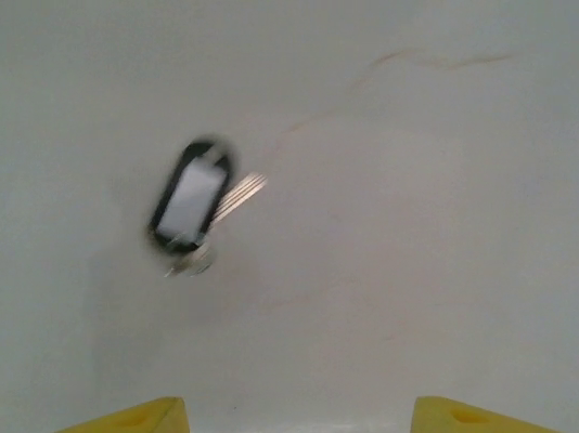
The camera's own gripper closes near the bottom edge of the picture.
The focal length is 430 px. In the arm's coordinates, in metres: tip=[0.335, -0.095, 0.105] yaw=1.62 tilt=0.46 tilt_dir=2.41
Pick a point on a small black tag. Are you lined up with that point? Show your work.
Small black tag: pixel (193, 200)
Going straight down, the gripper lands at: (227, 315)
Error right in the image ~ -0.013 m
Error up in the image ~ 0.049 m
Image right, in the arm's axes = (cos(yaw), sin(yaw)) = (cos(1.62), sin(1.62)) = (-0.049, 0.999)
Image up, in the arm's axes = (-sin(yaw), cos(yaw)) = (-0.999, -0.049)
Move = error right * image right + error up * image up = -0.013 * (-0.049, 0.999) + 0.049 * (-0.999, -0.049) = (-0.048, -0.015) m
Goal = tip + move = (0.335, -0.095) + (-0.048, -0.015) = (0.287, -0.110) m
Length of the move = sqrt((-0.048)**2 + (-0.015)**2) = 0.050 m
Lined up (within 0.02 m)? 0.050 >= 0.02, so no
